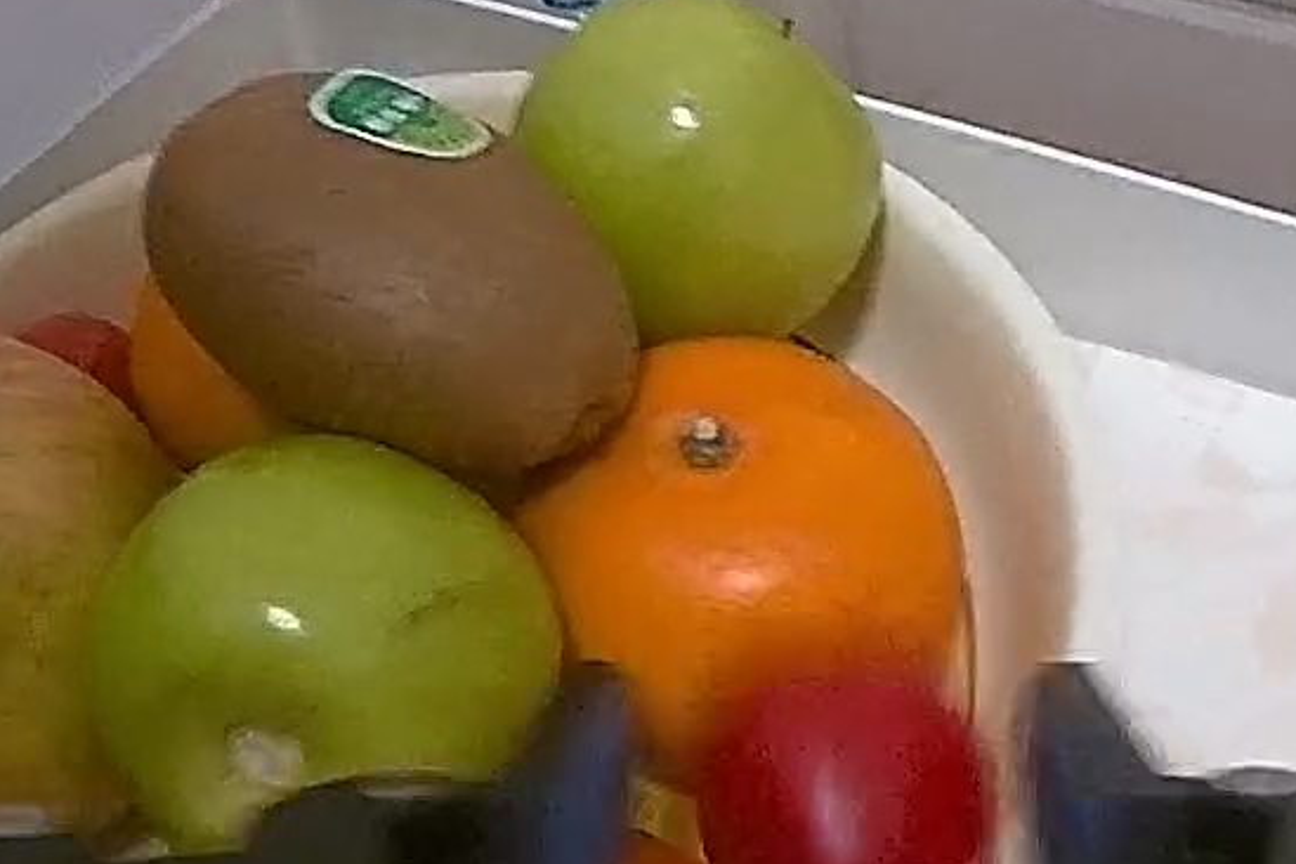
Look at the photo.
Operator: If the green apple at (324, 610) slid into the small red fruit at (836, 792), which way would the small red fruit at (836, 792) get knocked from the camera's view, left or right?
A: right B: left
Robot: A
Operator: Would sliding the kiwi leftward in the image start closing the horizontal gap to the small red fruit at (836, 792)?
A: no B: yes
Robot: A
